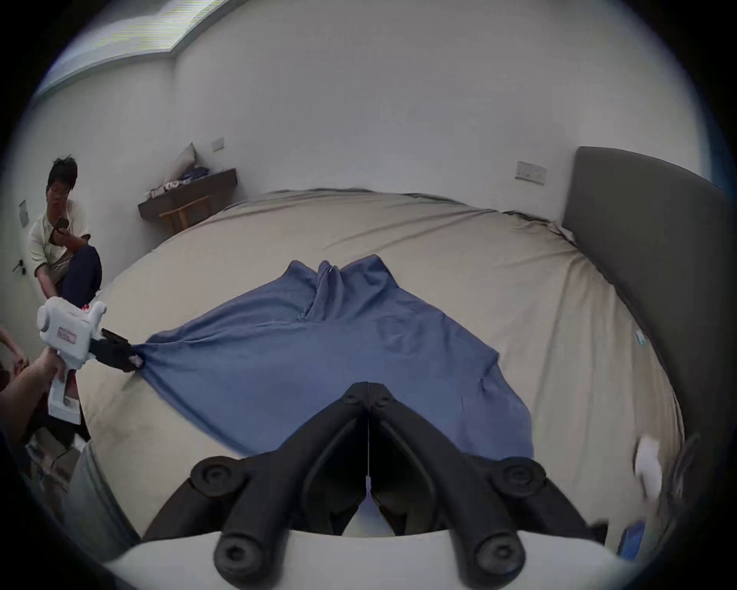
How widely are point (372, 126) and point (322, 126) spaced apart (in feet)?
1.013

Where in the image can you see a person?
[60,239]

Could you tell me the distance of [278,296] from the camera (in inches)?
15.97

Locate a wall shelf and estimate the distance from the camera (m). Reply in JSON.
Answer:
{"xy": [187, 195], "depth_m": 1.039}

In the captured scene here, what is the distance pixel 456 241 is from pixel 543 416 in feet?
1.769

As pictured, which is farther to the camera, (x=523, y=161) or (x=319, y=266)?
(x=523, y=161)

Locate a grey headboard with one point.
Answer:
(647,247)

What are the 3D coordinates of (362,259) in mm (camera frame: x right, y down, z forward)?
(-12, -85, 509)

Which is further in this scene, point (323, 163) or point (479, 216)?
point (323, 163)

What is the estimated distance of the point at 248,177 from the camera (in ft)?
4.467

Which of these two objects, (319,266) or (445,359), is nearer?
(445,359)

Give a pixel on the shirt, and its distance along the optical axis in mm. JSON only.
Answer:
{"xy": [318, 360], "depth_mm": 300}

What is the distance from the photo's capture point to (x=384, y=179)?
1126mm

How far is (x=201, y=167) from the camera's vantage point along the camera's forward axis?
4.290ft

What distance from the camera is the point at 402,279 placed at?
0.459 metres

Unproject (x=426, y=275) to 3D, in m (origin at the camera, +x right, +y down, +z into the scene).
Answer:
(0.129, -0.043, 0.469)

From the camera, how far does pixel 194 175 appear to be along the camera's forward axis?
1.216 meters

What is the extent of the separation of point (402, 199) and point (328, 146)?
1.883 feet

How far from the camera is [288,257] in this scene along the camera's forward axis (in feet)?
1.809

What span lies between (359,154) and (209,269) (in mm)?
1002

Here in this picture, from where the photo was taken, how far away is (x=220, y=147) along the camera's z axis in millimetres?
1247
